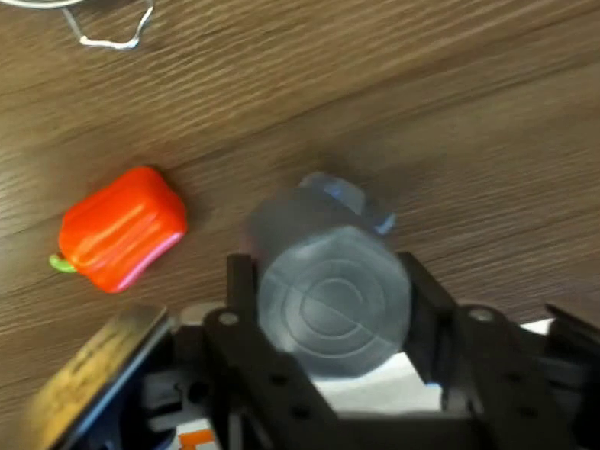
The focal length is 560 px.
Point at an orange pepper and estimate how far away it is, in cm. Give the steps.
Position in the image: (124, 229)
Endpoints: (72, 271), (169, 184)
Size in the image = sqrt((169 - 72)^2 + (271 - 184)^2) = 130 px
Real size: about 6.1 cm
Distance = focal length * real size / size in the image = 560 * 6.1 / 130 = 26.3 cm
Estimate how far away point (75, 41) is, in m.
0.248
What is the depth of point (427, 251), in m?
0.290
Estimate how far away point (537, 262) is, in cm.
29.0
